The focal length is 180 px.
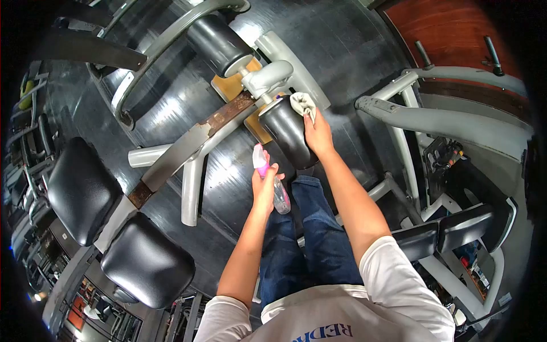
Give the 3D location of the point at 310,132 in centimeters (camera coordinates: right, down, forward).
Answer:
(9.7, -11.8, 42.4)

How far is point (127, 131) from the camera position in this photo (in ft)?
2.786

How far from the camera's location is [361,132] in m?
0.921

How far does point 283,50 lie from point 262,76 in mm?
451

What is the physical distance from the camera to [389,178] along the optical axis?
0.996m

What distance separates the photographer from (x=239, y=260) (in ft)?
1.149

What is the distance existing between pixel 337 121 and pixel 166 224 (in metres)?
1.451

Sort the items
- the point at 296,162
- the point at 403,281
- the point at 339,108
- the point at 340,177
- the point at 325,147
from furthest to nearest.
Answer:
the point at 339,108
the point at 296,162
the point at 325,147
the point at 340,177
the point at 403,281

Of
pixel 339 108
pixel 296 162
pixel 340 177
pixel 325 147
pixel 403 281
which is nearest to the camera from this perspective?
pixel 403 281

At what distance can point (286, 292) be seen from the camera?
46.2 centimetres

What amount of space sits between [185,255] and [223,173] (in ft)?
2.252

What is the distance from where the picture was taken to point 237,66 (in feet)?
1.294

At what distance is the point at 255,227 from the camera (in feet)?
1.267

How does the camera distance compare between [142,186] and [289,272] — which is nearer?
[142,186]

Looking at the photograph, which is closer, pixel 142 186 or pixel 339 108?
pixel 142 186

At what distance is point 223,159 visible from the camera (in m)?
1.014

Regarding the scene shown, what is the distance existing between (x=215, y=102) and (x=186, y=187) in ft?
1.768

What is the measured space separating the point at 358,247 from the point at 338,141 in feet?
2.619

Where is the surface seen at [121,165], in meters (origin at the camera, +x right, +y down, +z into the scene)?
(-1.200, -0.115, 1.009)

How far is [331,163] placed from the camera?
1.261 feet

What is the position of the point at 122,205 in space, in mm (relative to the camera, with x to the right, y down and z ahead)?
(-400, 69, 335)

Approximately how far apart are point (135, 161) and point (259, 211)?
3.351 feet

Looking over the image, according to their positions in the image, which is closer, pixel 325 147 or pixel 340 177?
pixel 340 177
